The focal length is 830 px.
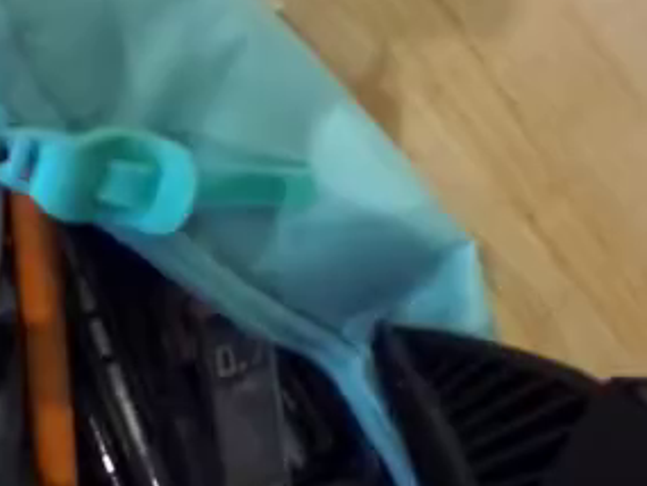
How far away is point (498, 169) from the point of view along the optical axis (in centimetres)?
24.9

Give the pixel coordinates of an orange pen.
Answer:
(44, 378)

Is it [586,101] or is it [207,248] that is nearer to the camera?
[207,248]

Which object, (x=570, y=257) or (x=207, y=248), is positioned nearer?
(x=207, y=248)

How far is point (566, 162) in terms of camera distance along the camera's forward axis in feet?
0.839

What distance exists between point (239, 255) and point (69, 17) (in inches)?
2.28

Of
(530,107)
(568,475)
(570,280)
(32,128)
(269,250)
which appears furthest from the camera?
(570,280)

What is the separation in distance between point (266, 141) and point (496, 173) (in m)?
0.099

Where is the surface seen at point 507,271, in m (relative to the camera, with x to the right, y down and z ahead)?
(0.054, 0.009, 0.260)

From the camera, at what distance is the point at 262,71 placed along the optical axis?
0.171 m

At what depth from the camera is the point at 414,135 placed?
0.781ft

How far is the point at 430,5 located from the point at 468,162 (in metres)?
0.045

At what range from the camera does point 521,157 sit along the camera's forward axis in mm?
251

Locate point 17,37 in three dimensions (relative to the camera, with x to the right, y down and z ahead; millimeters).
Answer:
(-57, -39, 151)

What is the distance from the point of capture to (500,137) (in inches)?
9.72

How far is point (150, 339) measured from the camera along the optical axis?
0.631ft

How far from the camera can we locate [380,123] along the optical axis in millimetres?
234

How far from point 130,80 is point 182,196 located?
0.090 ft
